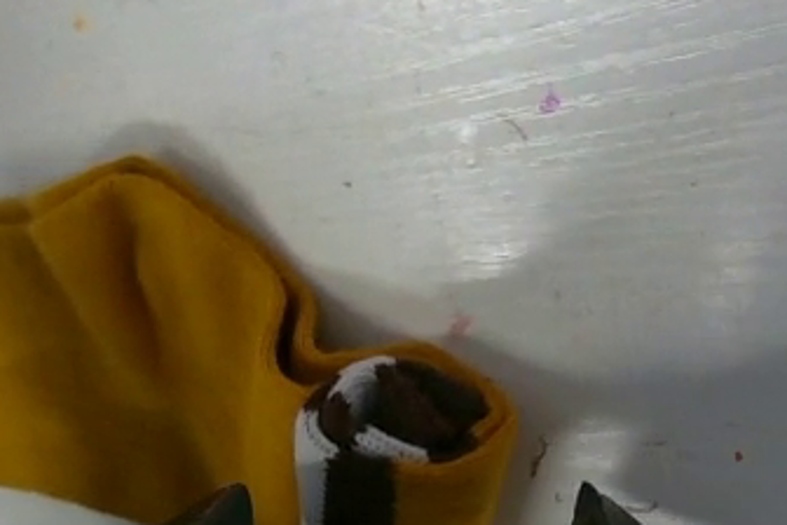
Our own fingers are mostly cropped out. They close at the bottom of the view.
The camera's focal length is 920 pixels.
**Is the sock at (87, 341) still farther away than 6 inches along the line the tool tip is pointing?**
No.

**Is the gripper pointing at the sock at (87, 341) tightly enough, meaning within 2 inches?**
No.

